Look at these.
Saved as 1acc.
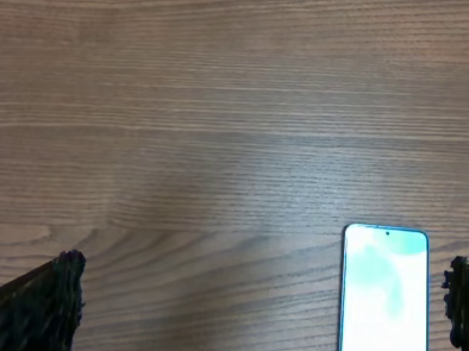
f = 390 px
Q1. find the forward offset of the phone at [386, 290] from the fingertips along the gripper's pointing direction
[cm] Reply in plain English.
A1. I'd say 17.1 cm.

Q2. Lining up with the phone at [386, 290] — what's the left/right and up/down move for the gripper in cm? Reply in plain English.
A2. The move is 10.1 cm to the right and 18.7 cm down.

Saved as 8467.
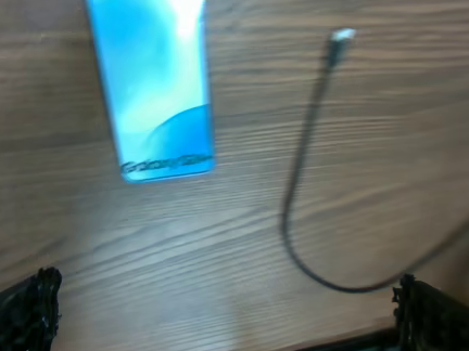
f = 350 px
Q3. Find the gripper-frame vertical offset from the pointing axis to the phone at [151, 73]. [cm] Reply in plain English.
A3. Estimate: 2.4 cm up.

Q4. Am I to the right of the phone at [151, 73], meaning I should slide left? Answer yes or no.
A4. yes

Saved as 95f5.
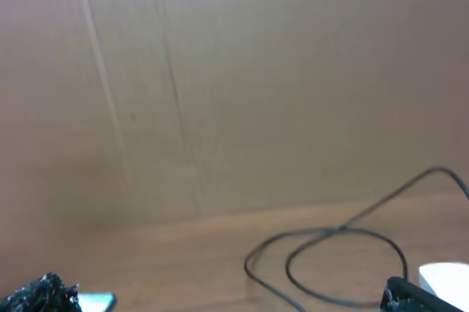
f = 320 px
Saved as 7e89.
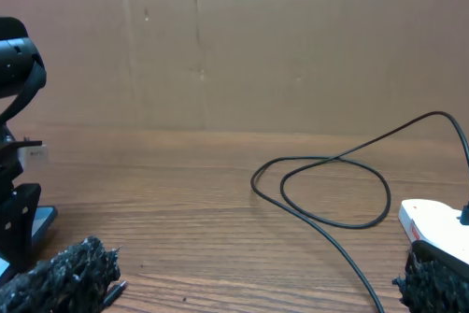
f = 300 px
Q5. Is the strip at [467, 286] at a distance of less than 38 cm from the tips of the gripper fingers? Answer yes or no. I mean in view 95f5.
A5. yes

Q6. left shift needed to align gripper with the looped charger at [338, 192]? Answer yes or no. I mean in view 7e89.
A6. no

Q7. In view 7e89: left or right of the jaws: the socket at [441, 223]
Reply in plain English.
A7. Should be right.

